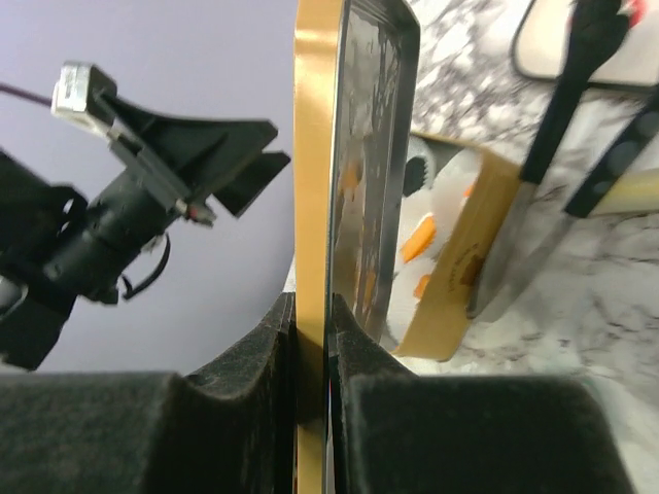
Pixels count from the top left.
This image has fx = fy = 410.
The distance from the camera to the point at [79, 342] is 675 millimeters.
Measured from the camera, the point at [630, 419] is 221 millimeters away.
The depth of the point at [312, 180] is 94 millimeters.
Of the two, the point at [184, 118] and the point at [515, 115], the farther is the point at [515, 115].
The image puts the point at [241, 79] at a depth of 665 millimeters.
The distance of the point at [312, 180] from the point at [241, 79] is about 647 millimeters.
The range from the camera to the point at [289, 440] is 93 millimeters.
